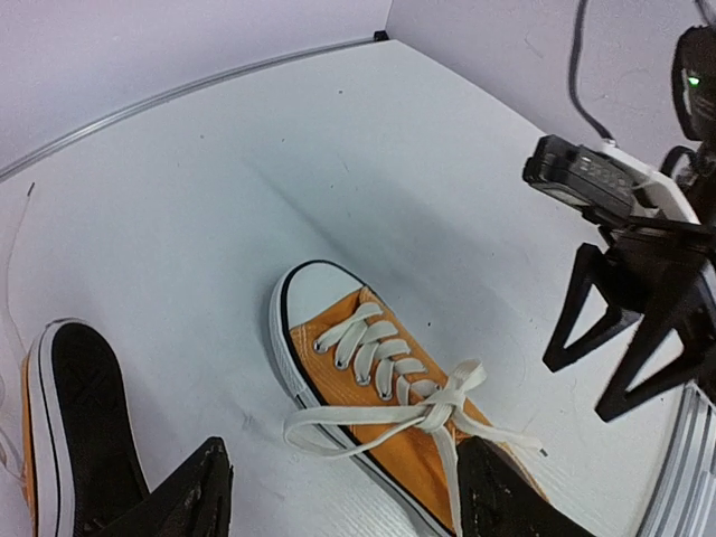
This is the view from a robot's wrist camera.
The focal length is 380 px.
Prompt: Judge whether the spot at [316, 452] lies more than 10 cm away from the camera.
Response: yes

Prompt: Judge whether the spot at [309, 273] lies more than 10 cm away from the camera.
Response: yes

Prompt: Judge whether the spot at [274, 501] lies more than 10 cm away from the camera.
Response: yes

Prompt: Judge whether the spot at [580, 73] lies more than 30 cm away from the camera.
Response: yes

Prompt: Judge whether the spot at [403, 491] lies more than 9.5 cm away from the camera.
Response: yes

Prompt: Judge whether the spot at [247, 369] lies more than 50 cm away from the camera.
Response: no

